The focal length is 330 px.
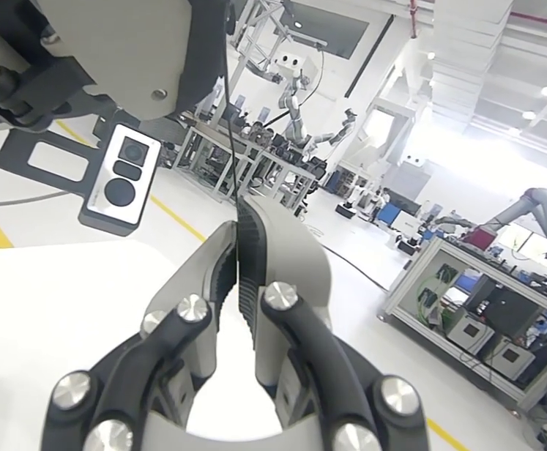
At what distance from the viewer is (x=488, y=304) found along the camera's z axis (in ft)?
10.64

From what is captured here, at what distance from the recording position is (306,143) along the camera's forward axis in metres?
4.28

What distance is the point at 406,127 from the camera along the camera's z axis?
21.948 feet

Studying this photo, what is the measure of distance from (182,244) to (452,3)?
15.979 feet

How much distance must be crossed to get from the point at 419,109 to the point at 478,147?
127.6cm

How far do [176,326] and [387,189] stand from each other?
276.26 inches

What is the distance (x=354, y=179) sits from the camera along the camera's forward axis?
6733 millimetres

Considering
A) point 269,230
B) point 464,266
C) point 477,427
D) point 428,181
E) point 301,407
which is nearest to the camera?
point 301,407

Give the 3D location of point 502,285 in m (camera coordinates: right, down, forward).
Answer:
(1.991, 0.528, 3.165)

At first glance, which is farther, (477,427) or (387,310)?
(387,310)

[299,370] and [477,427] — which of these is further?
[477,427]

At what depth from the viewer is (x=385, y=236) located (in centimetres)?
677.1

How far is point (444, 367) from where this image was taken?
9.577 feet

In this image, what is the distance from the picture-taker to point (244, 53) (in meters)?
4.13

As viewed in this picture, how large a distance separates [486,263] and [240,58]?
3.52 m

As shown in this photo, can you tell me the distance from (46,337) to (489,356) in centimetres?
336.8

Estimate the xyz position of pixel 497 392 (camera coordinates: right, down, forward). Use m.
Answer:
(1.855, 1.399, 3.039)

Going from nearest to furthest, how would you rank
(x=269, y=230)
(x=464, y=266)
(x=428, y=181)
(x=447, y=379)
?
(x=269, y=230)
(x=447, y=379)
(x=464, y=266)
(x=428, y=181)

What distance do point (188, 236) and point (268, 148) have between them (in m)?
1.98

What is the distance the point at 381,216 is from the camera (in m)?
6.76

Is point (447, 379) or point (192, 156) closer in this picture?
point (447, 379)

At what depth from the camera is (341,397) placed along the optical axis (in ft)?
0.22

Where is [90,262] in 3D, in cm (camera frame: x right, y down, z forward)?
(-31.5, 6.3, 52.4)
